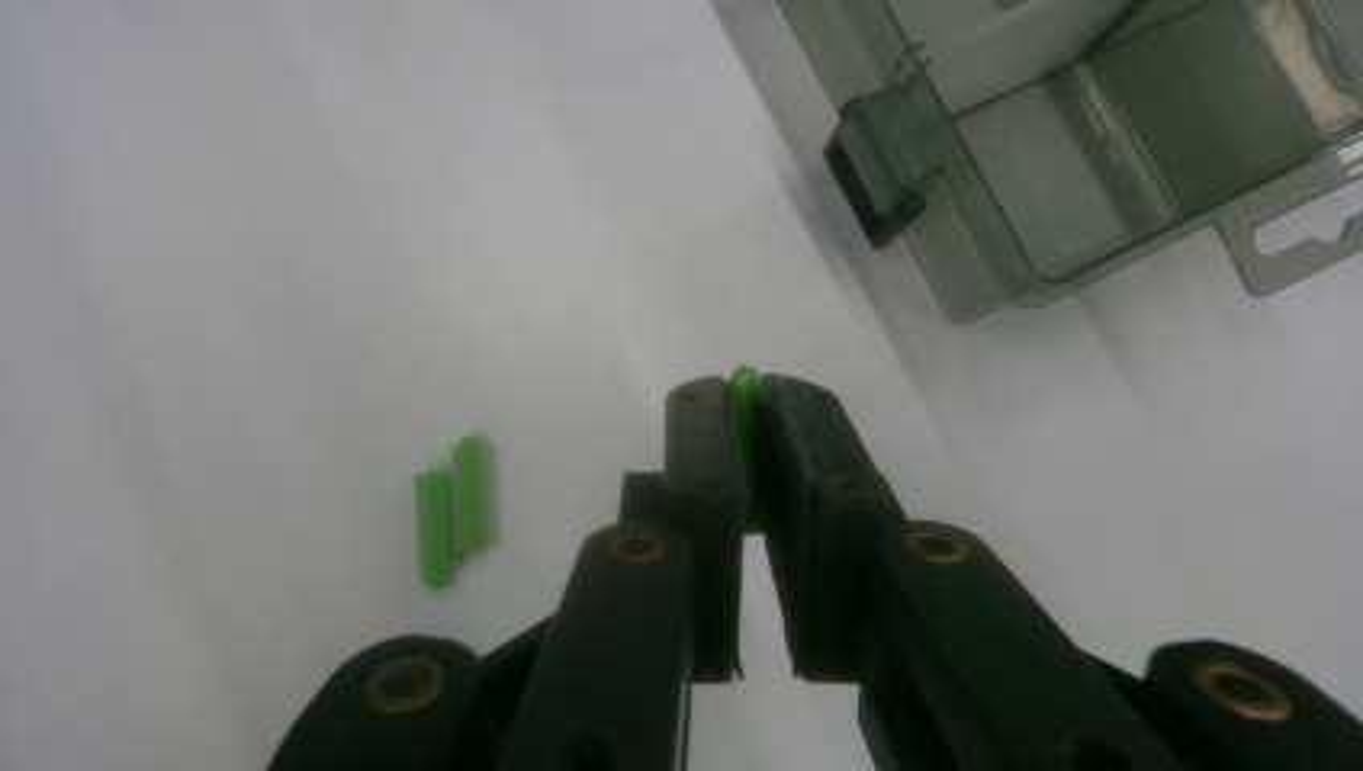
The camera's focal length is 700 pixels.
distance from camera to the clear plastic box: 6.7 inches
